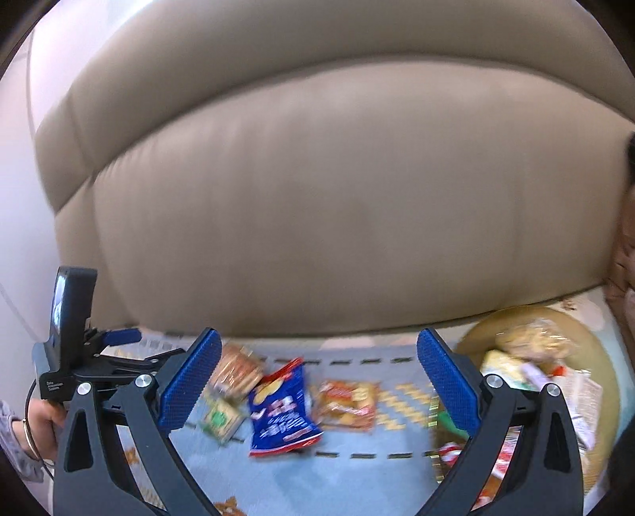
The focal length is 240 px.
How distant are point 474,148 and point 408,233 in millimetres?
112

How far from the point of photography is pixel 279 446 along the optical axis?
22.5cm

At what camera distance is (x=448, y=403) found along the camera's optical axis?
74 millimetres

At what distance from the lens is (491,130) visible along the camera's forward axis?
0.17 m

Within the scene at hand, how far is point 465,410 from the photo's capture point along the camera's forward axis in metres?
0.06

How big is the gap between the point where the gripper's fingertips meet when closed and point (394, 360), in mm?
225

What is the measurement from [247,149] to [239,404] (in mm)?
336

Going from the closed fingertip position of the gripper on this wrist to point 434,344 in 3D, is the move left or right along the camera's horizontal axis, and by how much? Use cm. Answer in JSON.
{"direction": "right", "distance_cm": 5.0}

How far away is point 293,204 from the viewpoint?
0.24m

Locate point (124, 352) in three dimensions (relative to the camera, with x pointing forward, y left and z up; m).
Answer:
(0.396, 0.442, -0.213)

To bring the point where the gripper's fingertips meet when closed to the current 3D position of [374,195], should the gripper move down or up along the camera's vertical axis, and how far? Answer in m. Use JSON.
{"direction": "up", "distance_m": 0.097}

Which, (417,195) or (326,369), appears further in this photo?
(326,369)

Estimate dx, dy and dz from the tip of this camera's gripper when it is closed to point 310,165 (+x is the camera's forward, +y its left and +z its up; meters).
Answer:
(0.093, 0.008, 0.126)

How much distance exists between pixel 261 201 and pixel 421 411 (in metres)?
0.31

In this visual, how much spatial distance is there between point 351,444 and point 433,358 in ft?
0.72

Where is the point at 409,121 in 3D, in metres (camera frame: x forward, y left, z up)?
(0.192, -0.086, 0.129)

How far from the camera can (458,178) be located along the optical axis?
196mm

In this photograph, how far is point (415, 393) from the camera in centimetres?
25.5

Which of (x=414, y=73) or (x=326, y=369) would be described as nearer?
(x=414, y=73)

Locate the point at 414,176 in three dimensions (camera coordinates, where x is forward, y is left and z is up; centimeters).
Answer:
(20.5, -8.9, 7.7)

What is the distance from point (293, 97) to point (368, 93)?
7.6 centimetres

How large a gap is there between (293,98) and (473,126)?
0.18 meters

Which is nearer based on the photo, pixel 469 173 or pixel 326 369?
pixel 469 173

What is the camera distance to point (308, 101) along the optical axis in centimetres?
20.9

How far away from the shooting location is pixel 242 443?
0.815 ft
